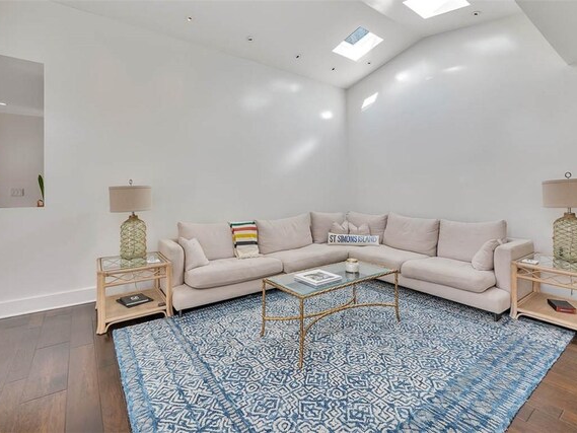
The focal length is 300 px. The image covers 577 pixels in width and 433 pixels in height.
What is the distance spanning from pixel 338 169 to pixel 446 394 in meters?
4.17

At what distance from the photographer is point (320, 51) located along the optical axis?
426cm

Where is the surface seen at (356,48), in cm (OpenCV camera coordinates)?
(104, -256, 449)

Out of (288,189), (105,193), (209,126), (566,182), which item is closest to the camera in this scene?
(566,182)

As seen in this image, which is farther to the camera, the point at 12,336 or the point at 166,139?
the point at 166,139

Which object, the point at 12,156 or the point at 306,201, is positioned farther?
the point at 306,201

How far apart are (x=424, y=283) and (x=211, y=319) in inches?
89.3

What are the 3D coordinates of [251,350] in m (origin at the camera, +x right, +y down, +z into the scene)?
(-0.28, 1.02, 2.28)

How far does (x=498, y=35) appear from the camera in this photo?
3.47m

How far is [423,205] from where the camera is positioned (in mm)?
4363

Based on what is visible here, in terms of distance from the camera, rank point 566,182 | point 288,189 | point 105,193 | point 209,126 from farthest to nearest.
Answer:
point 288,189 → point 209,126 → point 105,193 → point 566,182

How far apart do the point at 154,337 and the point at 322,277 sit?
150 cm

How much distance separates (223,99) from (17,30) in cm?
210

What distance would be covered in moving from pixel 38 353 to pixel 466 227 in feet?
14.1

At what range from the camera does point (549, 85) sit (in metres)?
3.12

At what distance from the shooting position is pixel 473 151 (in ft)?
12.4

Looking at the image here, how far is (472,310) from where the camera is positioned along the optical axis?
9.55 feet

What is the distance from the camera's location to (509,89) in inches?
134

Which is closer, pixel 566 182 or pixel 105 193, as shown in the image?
pixel 566 182

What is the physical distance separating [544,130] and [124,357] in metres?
4.58

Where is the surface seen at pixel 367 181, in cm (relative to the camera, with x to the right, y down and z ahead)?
(139, -62, 516)

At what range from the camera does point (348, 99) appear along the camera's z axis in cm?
547

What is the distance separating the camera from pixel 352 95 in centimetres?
537
